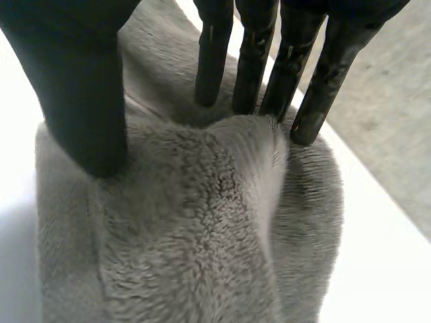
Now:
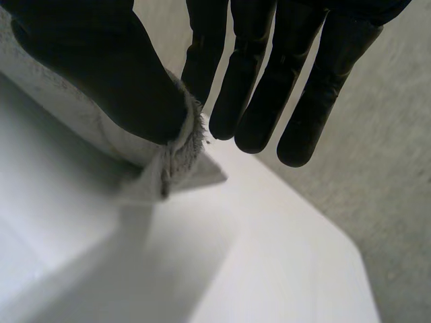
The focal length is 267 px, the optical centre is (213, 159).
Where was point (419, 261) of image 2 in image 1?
out of view
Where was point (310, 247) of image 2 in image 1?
out of view
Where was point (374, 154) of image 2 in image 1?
out of view
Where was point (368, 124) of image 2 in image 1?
out of view
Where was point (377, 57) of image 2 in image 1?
out of view
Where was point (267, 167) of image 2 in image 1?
[390, 196]
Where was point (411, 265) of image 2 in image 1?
out of view
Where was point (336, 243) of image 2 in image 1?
out of view
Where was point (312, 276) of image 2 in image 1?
out of view
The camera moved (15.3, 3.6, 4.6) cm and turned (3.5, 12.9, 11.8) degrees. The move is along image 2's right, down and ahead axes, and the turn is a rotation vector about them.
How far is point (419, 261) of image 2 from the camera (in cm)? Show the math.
Match in image 1: out of view, so can't triangulate
Depth ≈ 59.0 cm
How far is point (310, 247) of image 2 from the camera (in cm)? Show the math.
Match in image 1: out of view, so can't triangulate
Depth ≈ 46.0 cm
